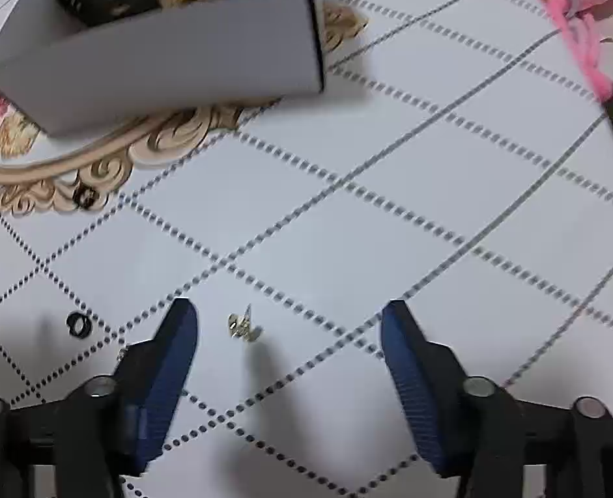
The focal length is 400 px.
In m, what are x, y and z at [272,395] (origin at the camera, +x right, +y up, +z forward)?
(-0.013, -0.060, 0.155)

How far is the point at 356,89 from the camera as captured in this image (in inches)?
7.49

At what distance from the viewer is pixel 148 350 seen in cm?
8.9

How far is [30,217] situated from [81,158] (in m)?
0.048

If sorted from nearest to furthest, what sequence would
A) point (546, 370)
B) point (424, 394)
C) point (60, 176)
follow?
point (424, 394) → point (546, 370) → point (60, 176)

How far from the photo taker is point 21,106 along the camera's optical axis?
0.575 feet

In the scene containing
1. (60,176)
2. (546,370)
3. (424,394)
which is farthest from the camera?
(60,176)

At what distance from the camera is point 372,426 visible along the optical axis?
0.147m

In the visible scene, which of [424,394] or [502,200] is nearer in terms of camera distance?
[424,394]

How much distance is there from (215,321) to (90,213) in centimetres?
9.2

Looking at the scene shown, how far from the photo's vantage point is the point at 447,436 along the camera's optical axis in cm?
6.9

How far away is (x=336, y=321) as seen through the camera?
161 mm

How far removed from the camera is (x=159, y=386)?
0.082 meters

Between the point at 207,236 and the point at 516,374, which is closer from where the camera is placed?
the point at 516,374

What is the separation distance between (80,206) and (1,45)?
106 mm

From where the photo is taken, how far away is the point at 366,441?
0.146 metres

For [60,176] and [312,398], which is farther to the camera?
[60,176]

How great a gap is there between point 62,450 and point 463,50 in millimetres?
237

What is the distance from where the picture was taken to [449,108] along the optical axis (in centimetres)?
18.1

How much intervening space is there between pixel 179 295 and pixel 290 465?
8.7cm

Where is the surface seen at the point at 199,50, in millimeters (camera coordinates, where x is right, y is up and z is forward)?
(-46, 86, 155)

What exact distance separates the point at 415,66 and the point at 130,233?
0.554 ft

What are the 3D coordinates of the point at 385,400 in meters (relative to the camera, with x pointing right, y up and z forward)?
(0.031, -0.060, 0.149)
